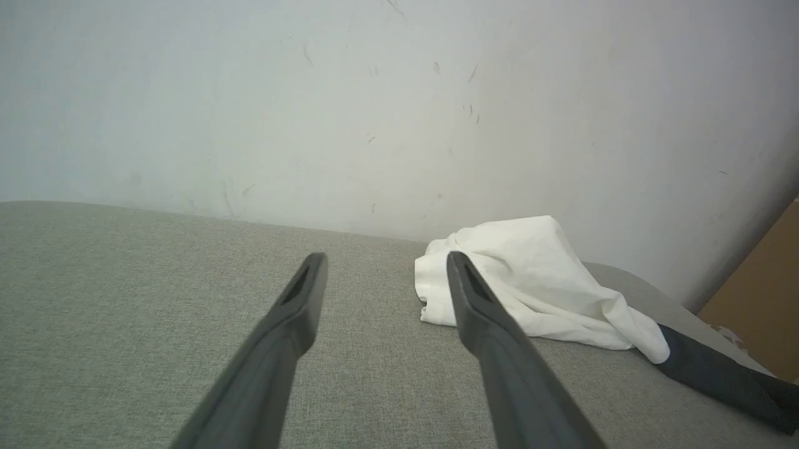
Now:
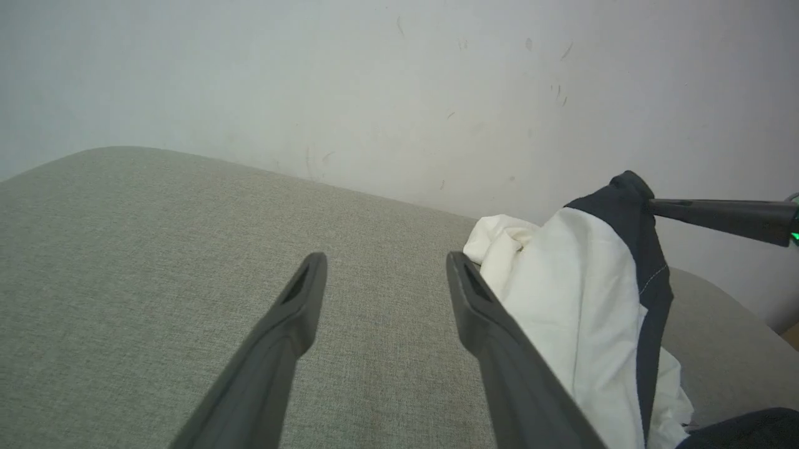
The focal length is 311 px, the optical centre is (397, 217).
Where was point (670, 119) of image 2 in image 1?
[573, 128]
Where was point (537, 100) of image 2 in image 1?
[452, 119]
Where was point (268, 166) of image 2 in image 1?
[182, 207]
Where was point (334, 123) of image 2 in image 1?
[250, 156]
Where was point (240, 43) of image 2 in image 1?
[135, 79]
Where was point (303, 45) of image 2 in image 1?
[206, 77]
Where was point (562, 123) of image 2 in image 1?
[479, 140]
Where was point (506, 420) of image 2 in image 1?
on the gripper
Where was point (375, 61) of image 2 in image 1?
[287, 90]
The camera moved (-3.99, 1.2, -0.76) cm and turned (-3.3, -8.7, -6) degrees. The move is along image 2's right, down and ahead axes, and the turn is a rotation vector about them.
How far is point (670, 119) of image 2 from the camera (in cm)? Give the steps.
In image 1: (573, 128)
Lens distortion: too large to triangulate
Estimated depth: about 52.8 cm
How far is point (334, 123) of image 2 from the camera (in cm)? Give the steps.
In image 1: (250, 156)
Lens distortion: small
Without the rotation = (250, 156) rotated by (3.3, 8.7, 6) degrees = (310, 129)
Parallax in x = 310 - 334 = -24 px
Pixels from centre = 310 - 397 = -87 px
Depth = (focal length * move right - pixels from centre * move ahead) / parallax = (311 * (-3.99) - (-87) * (-0.76)) / (-24) = (-1240.89 - 66.12) / (-24) = -1307.01 / (-24) = 54.5 cm
